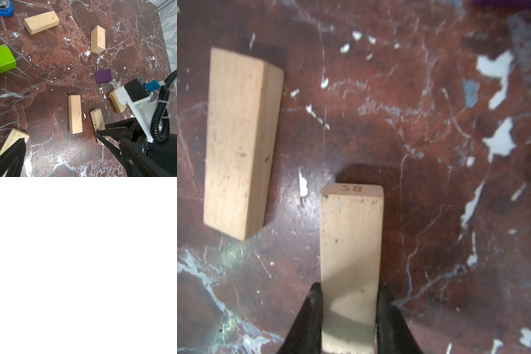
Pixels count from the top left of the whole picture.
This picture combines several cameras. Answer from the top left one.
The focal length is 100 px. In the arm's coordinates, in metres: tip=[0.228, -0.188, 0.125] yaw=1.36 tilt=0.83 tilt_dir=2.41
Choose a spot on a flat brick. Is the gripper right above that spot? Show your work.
Flat brick: at (75, 114)
Where the gripper would land: (44, 128)
Error right in the picture ≈ 0.059 m
Error up in the picture ≈ 0.025 m
Picture right, in the arm's axes = (cos(yaw), sin(yaw)) = (cos(1.36), sin(1.36)) = (0.209, 0.978)
Picture up, in the arm's axes = (-sin(yaw), cos(yaw)) = (-0.978, 0.209)
Move = error right · picture right + error up · picture up = 0.059 · (0.209, 0.978) + 0.025 · (-0.978, 0.209) = (-0.012, 0.063) m
Target = tip + move = (0.228, -0.188) + (-0.012, 0.063) = (0.216, -0.125) m
Length of the move = √((-0.012)² + 0.063²) = 0.064 m
Lined up (within 0.02 m)? 0.064 ≥ 0.02, so no
